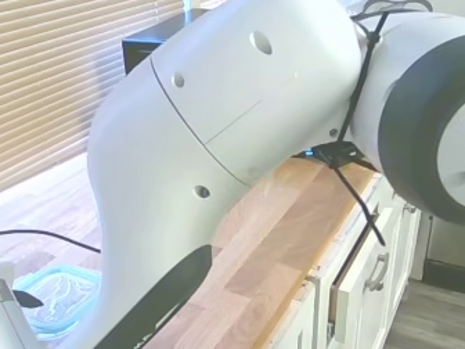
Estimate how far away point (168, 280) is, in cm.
33.6
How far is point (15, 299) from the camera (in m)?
0.44
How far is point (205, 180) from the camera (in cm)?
31.6
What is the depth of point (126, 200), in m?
0.32
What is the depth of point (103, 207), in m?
0.33
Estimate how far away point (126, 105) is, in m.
0.32
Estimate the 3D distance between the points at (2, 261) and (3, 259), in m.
0.009
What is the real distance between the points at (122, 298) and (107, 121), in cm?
10.9
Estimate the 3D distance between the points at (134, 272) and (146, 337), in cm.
5.0
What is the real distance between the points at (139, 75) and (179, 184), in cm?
7.0
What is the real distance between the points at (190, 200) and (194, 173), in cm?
1.8
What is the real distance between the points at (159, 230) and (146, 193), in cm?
2.5
